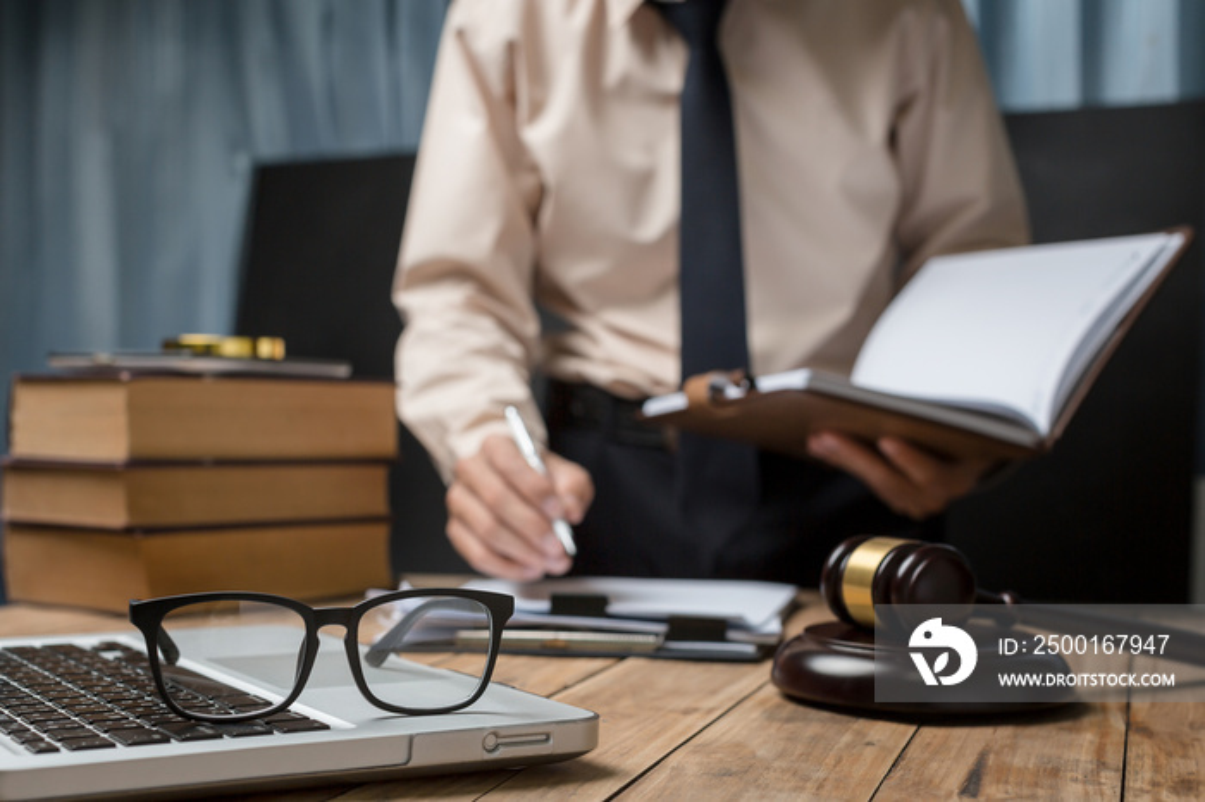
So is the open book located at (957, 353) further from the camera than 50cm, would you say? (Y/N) Y
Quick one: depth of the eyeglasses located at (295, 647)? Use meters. ~0.677m
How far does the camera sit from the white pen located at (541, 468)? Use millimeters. ~953mm
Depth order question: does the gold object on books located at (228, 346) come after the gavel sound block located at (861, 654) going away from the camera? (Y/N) Y
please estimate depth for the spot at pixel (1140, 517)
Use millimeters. ~1316mm
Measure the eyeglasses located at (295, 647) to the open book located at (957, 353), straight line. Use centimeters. ~46.0cm
